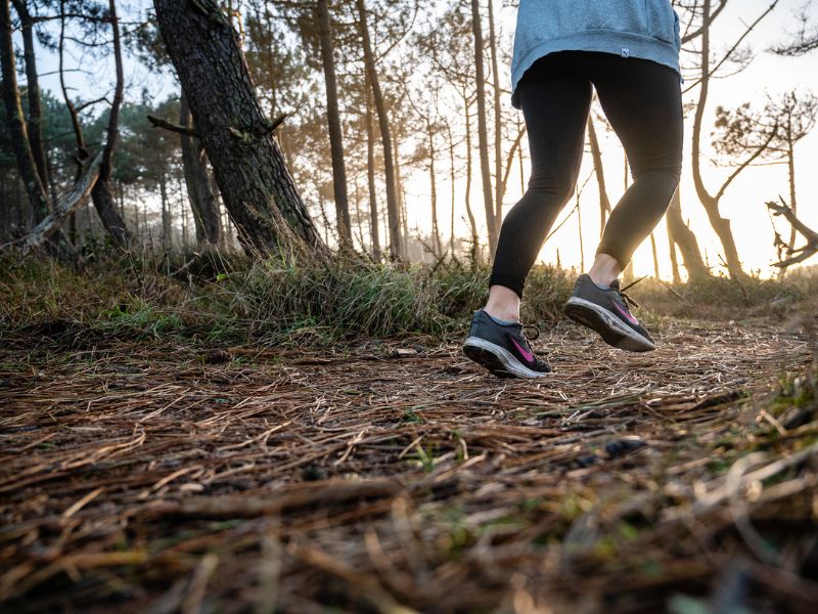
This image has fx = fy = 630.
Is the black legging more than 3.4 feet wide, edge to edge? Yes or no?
no
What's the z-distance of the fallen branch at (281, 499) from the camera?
2.5 feet
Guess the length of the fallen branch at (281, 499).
1.0 feet
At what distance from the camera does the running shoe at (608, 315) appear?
5.1 feet
